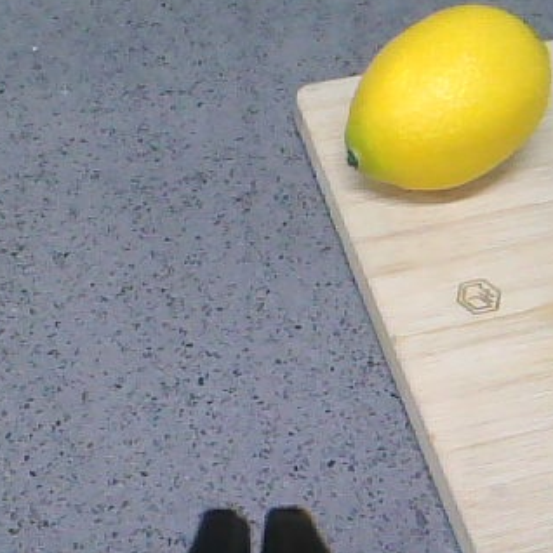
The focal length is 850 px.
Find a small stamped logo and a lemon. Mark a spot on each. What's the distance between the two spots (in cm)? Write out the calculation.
Small stamped logo: at (477, 293), depth ≈ 33.2 cm
Lemon: at (451, 96), depth ≈ 31.8 cm
Gap in the image plane ≈ 7.3 cm
Depth gap = 33.2 - 31.8 = 1.4 cm
Distance = sqrt(gap in the image plane^2 + depth gap^2) = sqrt(7.3^2 + 1.4^2) = 7.4 cm
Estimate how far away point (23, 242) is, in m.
0.374
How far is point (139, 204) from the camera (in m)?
0.386
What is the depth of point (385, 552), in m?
0.294
